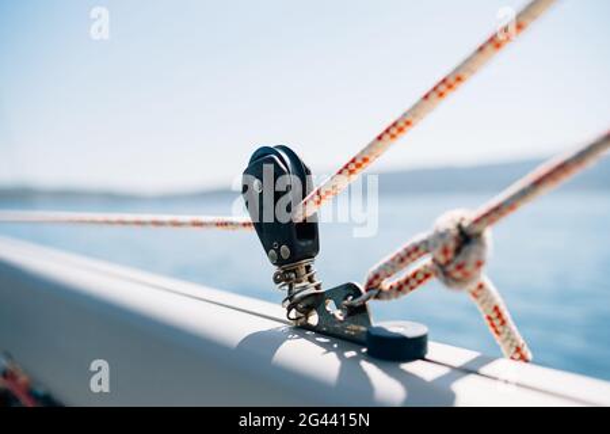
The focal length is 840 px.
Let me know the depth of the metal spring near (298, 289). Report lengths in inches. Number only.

16

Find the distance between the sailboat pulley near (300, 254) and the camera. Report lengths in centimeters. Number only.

40

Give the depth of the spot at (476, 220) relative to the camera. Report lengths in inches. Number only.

12

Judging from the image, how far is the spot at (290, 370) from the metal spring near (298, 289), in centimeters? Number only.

6

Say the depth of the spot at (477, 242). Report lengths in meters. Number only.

0.31

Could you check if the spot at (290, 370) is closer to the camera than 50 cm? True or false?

True.

